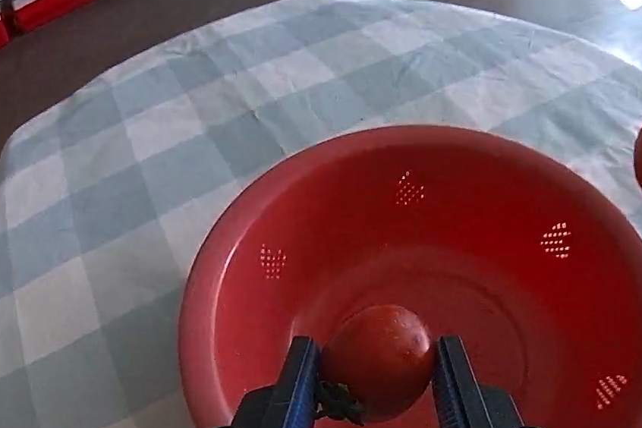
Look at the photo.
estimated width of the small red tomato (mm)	27
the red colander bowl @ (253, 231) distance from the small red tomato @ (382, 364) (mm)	117
